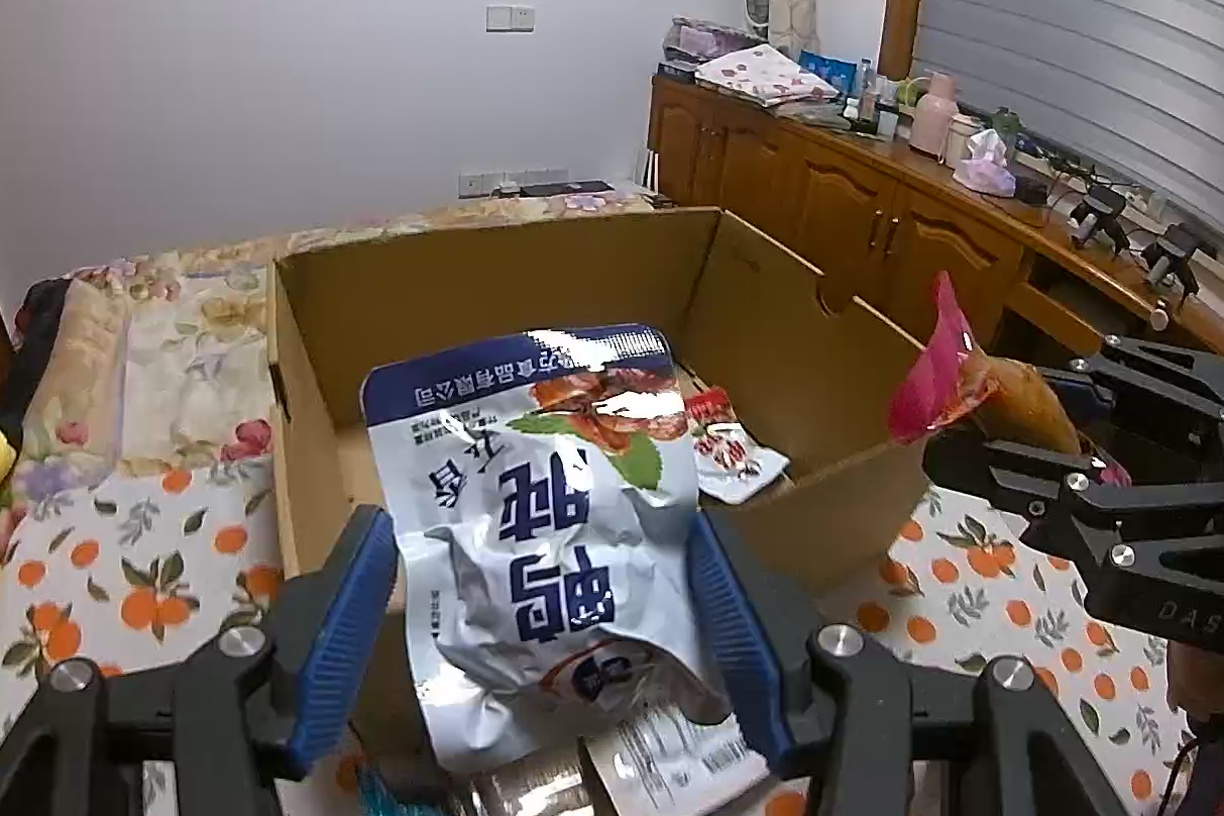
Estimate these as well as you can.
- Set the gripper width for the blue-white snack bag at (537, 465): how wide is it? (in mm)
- Approx. 55 mm.
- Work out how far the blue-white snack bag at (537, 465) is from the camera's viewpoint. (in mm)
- Approx. 115 mm.
